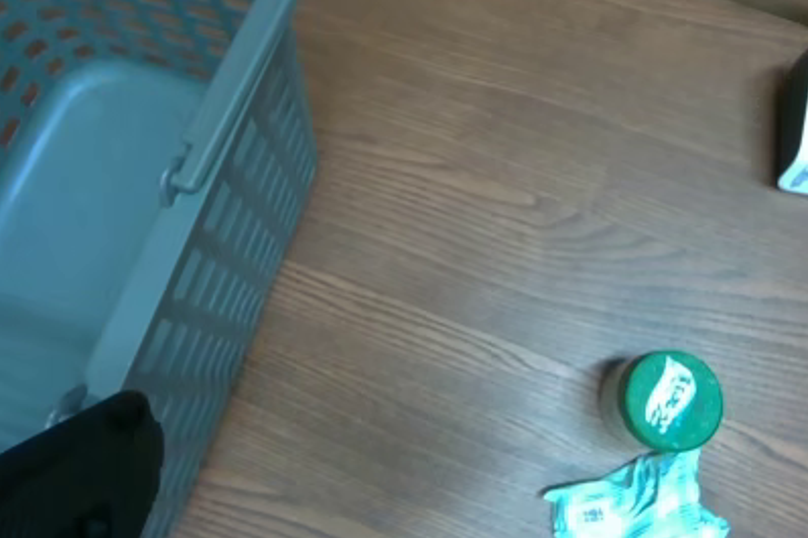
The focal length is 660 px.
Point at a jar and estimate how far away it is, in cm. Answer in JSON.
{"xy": [660, 390], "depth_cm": 43.4}
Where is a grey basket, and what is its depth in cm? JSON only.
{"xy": [78, 157], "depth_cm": 53.1}
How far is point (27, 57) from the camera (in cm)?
49.9
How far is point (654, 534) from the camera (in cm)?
45.9
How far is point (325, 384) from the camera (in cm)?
50.7
